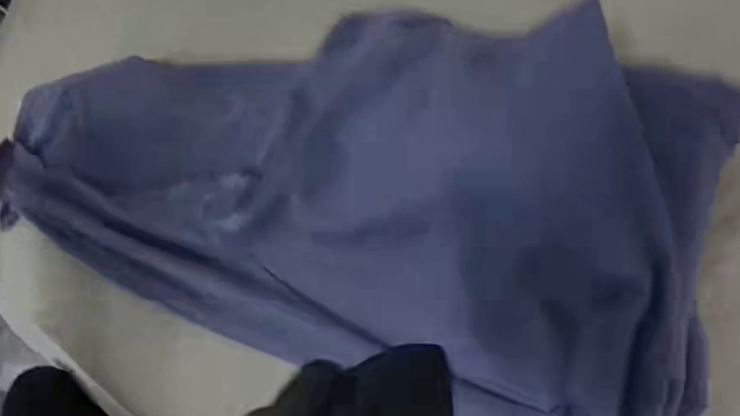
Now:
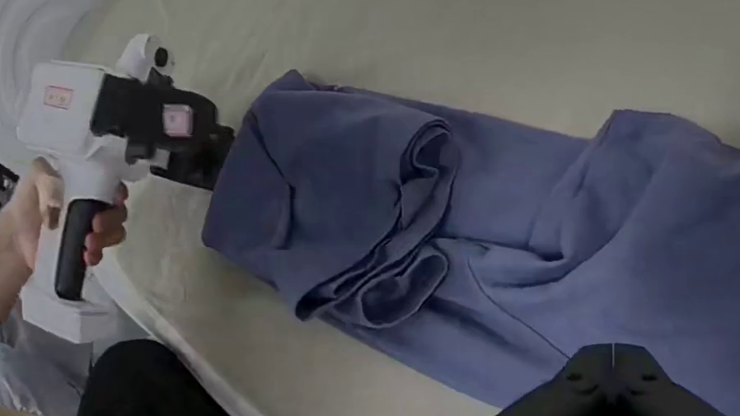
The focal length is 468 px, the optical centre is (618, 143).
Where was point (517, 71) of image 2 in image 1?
[280, 12]
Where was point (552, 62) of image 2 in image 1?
out of view
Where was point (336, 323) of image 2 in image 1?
[147, 292]
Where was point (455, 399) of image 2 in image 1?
[236, 348]
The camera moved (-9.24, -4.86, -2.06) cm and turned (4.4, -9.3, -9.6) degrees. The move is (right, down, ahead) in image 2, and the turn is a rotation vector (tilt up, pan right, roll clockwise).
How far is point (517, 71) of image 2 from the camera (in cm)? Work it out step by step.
Match in image 1: (280, 12)
Lens distortion: too large to triangulate
Estimated depth ≈ 30.2 cm
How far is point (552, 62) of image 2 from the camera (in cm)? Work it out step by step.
Match in image 1: out of view, so can't triangulate
Estimated depth ≈ 30.3 cm
